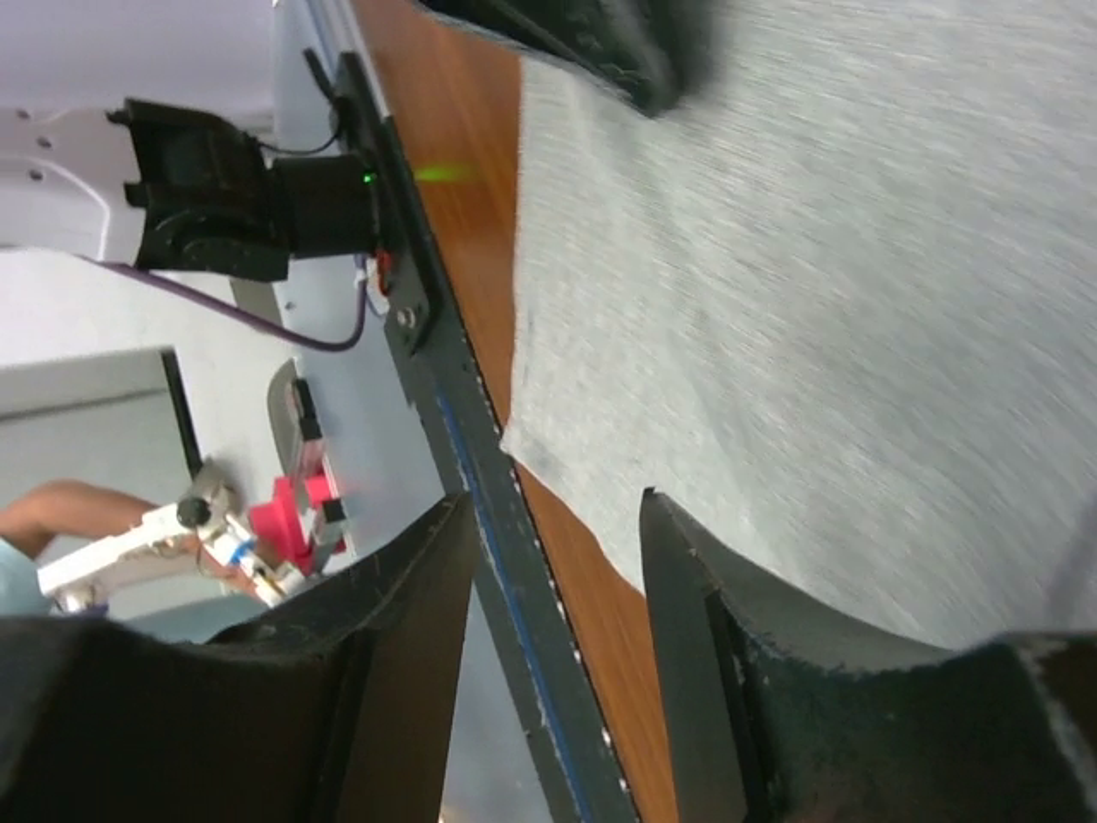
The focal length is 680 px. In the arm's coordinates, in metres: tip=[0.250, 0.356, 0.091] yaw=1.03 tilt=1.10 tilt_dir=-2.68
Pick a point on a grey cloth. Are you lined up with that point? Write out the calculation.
Grey cloth: pixel (806, 292)
Where the gripper would land if it went straight down: (788, 436)
Gap right in the image: about 0.000 m
Gap up in the image: about 0.040 m
Image right, in the arm's axes = (cos(yaw), sin(yaw)) = (cos(1.03), sin(1.03)) = (0.515, 0.857)
Image up, in the arm's axes = (-sin(yaw), cos(yaw)) = (-0.857, 0.515)
Move = gap right * image right + gap up * image up = 0.000 * (0.515, 0.857) + 0.040 * (-0.857, 0.515) = (-0.034, 0.021) m
Goal = tip + move = (0.250, 0.356) + (-0.034, 0.021) = (0.216, 0.377) m
Distance to move = sqrt((-0.034)^2 + 0.021^2) = 0.040 m
Lined up (within 0.02 m)? 0.040 >= 0.02, so no
